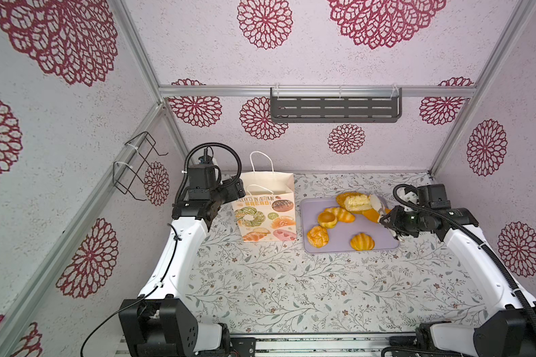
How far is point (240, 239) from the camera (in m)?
1.00
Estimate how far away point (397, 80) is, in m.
0.94
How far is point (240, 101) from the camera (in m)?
1.00
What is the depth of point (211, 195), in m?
0.64
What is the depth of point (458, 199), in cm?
110.1
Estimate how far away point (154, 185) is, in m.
0.96
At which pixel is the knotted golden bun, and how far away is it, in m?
(318, 236), 0.966 m
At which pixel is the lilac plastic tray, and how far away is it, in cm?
(339, 240), 99.5 cm
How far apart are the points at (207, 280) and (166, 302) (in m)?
0.52
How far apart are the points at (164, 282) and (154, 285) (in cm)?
1.5
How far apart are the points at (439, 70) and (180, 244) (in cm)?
100.6
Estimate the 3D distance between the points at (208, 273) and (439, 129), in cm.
112.0
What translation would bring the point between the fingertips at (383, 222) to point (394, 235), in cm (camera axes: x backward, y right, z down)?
8.0, 0.7, 3.2
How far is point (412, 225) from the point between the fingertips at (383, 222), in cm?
13.9
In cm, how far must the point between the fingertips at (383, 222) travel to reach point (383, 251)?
20.1
